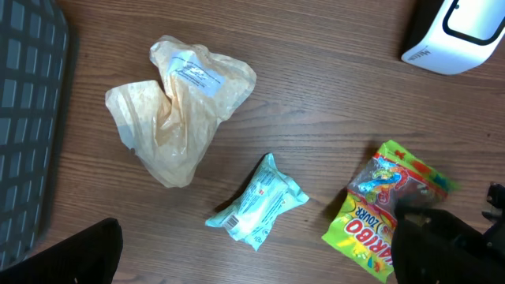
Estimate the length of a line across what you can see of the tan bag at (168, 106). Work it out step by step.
Actual span ≈ 16.0 cm
Endpoints: (136, 154), (208, 49)
Span in the image = √((208 - 136)² + (154 - 49)²) = 127 px
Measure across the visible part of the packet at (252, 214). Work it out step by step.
Actual span ≈ 11.3 cm
Endpoints: (232, 238), (287, 176)
Span in the image = √((287 - 232)² + (238 - 176)²) = 83 px
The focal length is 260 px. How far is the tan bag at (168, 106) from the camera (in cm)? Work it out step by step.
Depth = focal length × actual span / span in the image = 260 × 16.0 / 127 = 32.8 cm
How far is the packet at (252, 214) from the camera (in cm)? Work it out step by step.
Depth = focal length × actual span / span in the image = 260 × 11.3 / 83 = 35.4 cm
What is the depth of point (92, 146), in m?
0.36
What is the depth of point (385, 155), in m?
0.37
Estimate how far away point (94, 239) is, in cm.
7.9
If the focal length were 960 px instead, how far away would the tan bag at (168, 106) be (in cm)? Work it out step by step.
Depth = focal length × actual span / span in the image = 960 × 16.0 / 127 = 120.9 cm
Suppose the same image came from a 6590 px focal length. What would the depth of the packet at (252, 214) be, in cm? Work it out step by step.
Depth = focal length × actual span / span in the image = 6590 × 11.3 / 83 = 897.2 cm
